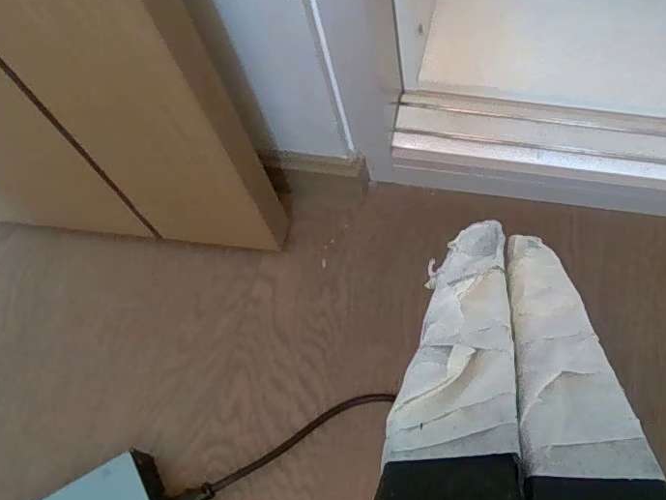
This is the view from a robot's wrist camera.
(1) When you look at this picture and think about how far things are from the camera, which would you say is nearer, pixel [322, 174] or pixel [67, 89]?
(A) pixel [322, 174]
(B) pixel [67, 89]
Solution: B
(2) What's the 3D distance pixel [7, 71] to pixel [174, 188]?
(A) 7.1 inches
(B) 11.2 inches
Solution: A
(3) camera to pixel [7, 71] distance pls
(A) 44.9 inches
(B) 184.6 inches
(C) 22.1 inches
(D) 91.0 inches
Solution: C
(4) Need the farther of pixel [394, 193] and pixel [174, 188] from the camera.
(A) pixel [174, 188]
(B) pixel [394, 193]
Solution: B
(5) what is distance of pixel [171, 256] to the camera
(A) 68.9 inches
(B) 47.6 inches
(C) 32.9 inches
(D) 22.7 inches
Solution: C
(6) For this image, determine the depth of pixel [362, 499].
(A) 37.7 inches
(B) 77.4 inches
(C) 26.3 inches
(D) 54.0 inches
Solution: C
(7) Say how far pixel [67, 89] is from pixel [394, 193].
(A) 15.9 inches
(B) 9.2 inches
(C) 5.3 inches
Solution: A
(8) Distance, pixel [322, 174] to pixel [171, 256]?
(A) 4.6 inches
(B) 15.6 inches
(C) 8.5 inches
(D) 28.5 inches
Solution: C
